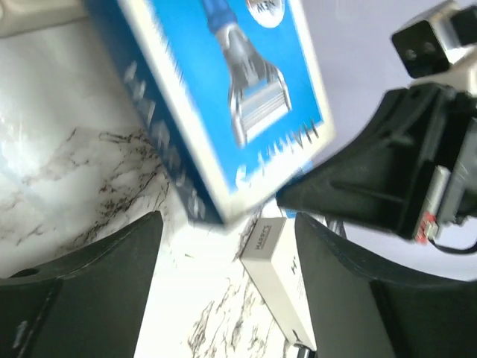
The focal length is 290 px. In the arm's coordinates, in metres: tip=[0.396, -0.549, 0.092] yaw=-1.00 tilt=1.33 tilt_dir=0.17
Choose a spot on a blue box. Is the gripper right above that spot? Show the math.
Blue box: pixel (220, 76)
Where the gripper would land: (228, 219)
Offset right in the image ≈ -0.025 m
Offset up in the image ≈ 0.063 m
Image right, in the arm's axes = (cos(yaw), sin(yaw)) = (cos(-1.00), sin(-1.00)) = (0.540, -0.841)
Image up, in the arm's axes = (-sin(yaw), cos(yaw)) = (0.841, 0.540)
Move = offset right * image right + offset up * image up = -0.025 * (0.540, -0.841) + 0.063 * (0.841, 0.540) = (0.039, 0.055) m
Target = tip + move = (0.396, -0.549) + (0.039, 0.055) = (0.435, -0.494) m
Distance to move = sqrt(0.039^2 + 0.055^2) = 0.067 m
Lined up (within 0.02 m)? 0.067 >= 0.02, so no
